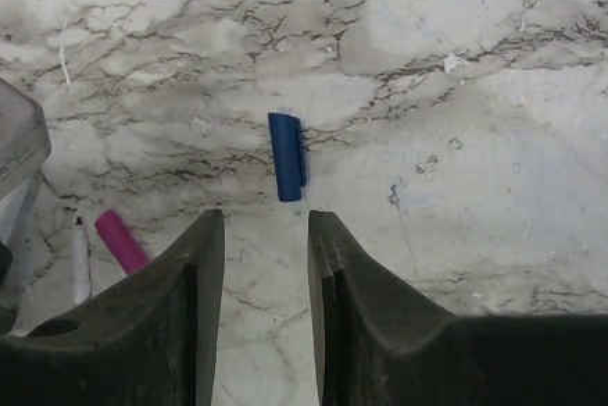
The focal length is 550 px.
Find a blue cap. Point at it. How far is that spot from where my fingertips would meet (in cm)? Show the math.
Where the fingertips would meet: pixel (266, 221), depth ≈ 14.9 cm
Blue cap: pixel (286, 156), depth ≈ 25.2 cm
Ahead = object depth - fingertip depth = 25.2 - 14.9 = 10.3 cm
Right of the fingertips ≈ 0.5 cm
Down from the fingertips ≈ -1.7 cm
Total distance = √(ahead² + right² + down²) = √(10.3² + 0.5² + (-1.7)²) = 10.5 cm
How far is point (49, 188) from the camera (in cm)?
28.5
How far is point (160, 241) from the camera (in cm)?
27.4
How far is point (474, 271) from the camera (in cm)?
24.7
